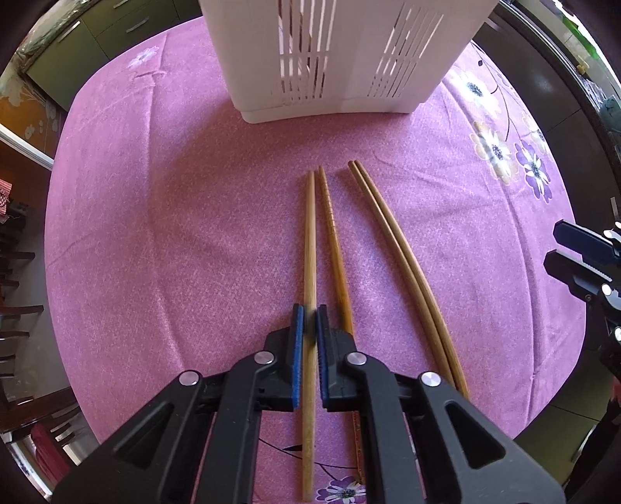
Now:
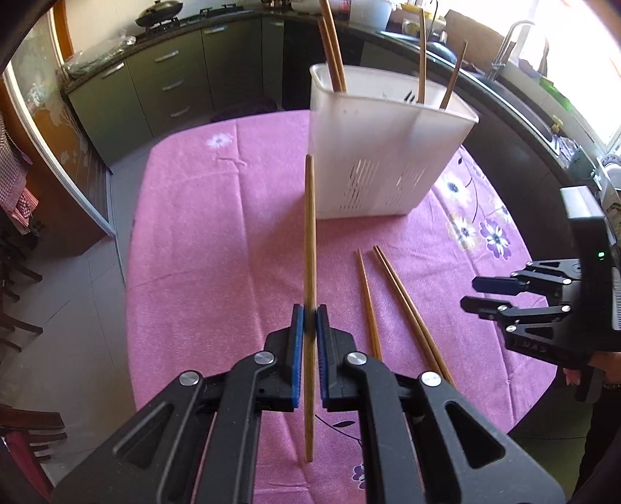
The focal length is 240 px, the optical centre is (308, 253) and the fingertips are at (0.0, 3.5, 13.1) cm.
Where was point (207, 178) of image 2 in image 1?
[118, 105]
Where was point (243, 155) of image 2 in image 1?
[165, 63]
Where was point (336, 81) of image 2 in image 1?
out of view
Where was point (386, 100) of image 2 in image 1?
out of view
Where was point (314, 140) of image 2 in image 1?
out of view
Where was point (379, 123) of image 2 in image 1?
out of view
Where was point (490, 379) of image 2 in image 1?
[513, 377]
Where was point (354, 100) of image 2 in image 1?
out of view
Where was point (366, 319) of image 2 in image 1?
[334, 294]
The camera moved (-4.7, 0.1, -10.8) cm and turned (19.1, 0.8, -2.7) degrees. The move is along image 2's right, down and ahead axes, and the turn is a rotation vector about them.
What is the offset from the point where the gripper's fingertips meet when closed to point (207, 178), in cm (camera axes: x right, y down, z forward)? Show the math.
In image 1: (118, 105)
Lens distortion: too large to triangulate
Depth by eye ~ 28.9 cm
Right of the camera ~ -13.4 cm
Down from the camera ~ -10.0 cm
Offset = (right, down, depth) - fingertips = (-13.4, -10.0, 28.9) - (0.0, 3.5, 13.1) = (-13.4, -13.5, 15.8) cm
Between the fingers? no
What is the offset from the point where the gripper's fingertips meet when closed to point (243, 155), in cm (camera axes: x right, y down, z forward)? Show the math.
In image 1: (165, 63)
Lens distortion: too large to triangulate
Depth by eye ~ 31.2 cm
Right of the camera ~ -9.2 cm
Down from the camera ~ -14.1 cm
Offset = (right, down, depth) - fingertips = (-9.2, -14.1, 31.2) - (0.0, 3.5, 13.1) = (-9.2, -17.6, 18.1) cm
Between the fingers? no
